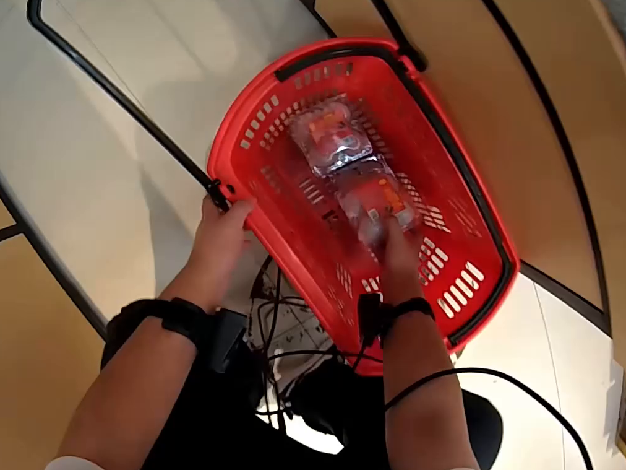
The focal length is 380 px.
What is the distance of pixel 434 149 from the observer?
539 millimetres

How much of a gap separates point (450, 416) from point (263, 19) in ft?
2.71

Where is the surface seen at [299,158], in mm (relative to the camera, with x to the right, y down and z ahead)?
(-26, -167, 821)

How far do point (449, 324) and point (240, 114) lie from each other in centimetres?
44.8

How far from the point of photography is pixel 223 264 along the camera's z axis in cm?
42.2

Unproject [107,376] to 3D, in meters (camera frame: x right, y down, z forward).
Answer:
(-0.197, 0.136, 0.311)

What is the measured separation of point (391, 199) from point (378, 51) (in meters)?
0.26

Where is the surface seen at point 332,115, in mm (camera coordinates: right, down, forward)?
(41, -207, 644)

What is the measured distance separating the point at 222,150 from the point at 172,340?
25.6cm

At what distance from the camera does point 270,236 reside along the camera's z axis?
51.9 cm

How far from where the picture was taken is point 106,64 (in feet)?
2.39

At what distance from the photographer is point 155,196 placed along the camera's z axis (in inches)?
32.97

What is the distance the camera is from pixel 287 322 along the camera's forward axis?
35.10 inches

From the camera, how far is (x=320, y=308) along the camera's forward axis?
1.726 feet

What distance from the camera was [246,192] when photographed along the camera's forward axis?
0.51 metres

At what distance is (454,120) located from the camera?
480 mm

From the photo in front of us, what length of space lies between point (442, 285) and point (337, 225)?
0.29 metres

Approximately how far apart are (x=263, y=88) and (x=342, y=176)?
32.5 cm
